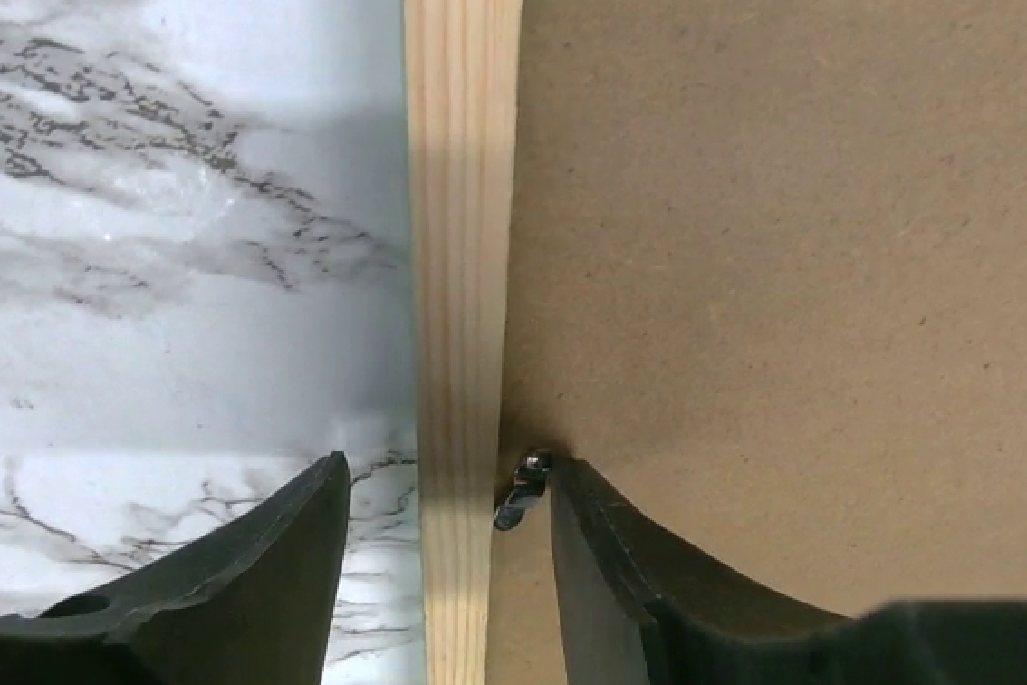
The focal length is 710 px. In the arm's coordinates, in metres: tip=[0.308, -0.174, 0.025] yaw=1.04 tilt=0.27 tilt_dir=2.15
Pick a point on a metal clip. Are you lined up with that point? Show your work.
Metal clip: pixel (529, 479)
Spot straight below the gripper: (454, 476)
Gap right in the picture ≈ 0.017 m
Gap up in the picture ≈ -0.005 m
Picture right, in the arm's axes = (cos(yaw), sin(yaw)) = (cos(1.04), sin(1.04)) = (0.506, 0.862)
Picture up, in the arm's axes = (-sin(yaw), cos(yaw)) = (-0.862, 0.506)
Move = gap right · picture right + gap up · picture up = 0.017 · (0.506, 0.862) + (-0.005) · (-0.862, 0.506) = (0.013, 0.012) m
New position = tip + move = (0.308, -0.174) + (0.013, 0.012) = (0.321, -0.162) m
Length of the move = √(0.013² + 0.012²) = 0.018 m
Lined up (within 0.02 m)? 0.018 < 0.02, so yes
